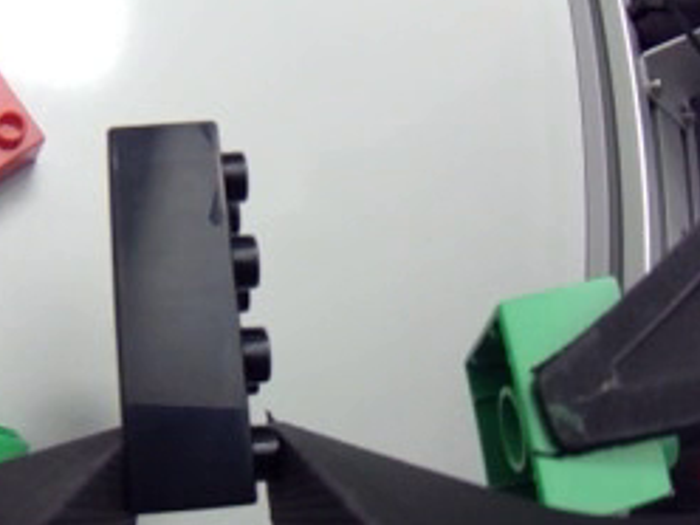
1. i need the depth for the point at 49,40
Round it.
18 centimeters
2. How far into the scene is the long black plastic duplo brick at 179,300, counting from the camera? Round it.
11 centimeters
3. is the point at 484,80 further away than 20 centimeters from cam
yes
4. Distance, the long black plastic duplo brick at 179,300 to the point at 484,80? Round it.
23 centimeters
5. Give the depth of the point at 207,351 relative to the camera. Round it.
11 centimeters
